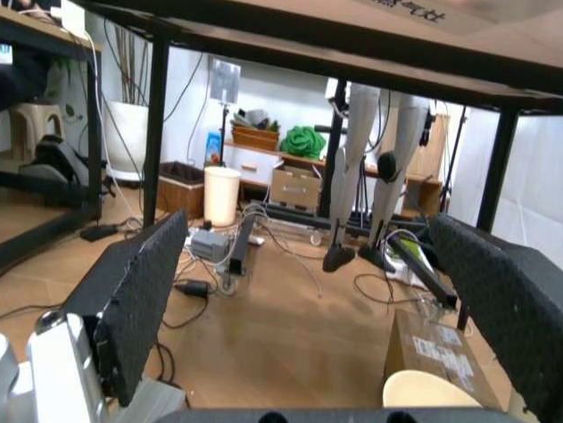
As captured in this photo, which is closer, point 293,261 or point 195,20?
point 195,20

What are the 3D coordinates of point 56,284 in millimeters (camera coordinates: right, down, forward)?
(-902, 219, 1141)

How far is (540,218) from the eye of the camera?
151.5 cm

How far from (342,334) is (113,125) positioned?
2.063 m

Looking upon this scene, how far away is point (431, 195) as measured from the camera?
2507 millimetres

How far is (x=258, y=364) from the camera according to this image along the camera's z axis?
0.994 meters

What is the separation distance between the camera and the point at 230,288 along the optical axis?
51.22 inches

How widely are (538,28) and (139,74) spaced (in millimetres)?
2777

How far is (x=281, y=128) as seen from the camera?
2671 mm

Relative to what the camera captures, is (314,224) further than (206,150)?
No

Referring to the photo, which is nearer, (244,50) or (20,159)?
(244,50)

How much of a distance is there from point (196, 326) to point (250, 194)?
5.095 ft

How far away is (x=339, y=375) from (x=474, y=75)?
2.604 feet

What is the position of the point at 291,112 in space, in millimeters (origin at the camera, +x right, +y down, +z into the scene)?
(92, -671, 2642)

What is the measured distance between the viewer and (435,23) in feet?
1.621

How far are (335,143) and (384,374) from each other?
3.846ft

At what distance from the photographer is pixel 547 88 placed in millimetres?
620

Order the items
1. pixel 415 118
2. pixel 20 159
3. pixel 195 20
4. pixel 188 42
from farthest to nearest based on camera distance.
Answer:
pixel 20 159 > pixel 415 118 > pixel 188 42 > pixel 195 20

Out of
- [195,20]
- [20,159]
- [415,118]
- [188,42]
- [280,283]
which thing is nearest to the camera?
[195,20]

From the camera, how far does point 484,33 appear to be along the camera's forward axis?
50.1 cm

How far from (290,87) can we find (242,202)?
34.64 inches

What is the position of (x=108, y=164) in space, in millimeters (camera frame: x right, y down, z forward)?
(-1378, -279, 2284)

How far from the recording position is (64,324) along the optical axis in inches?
2.63
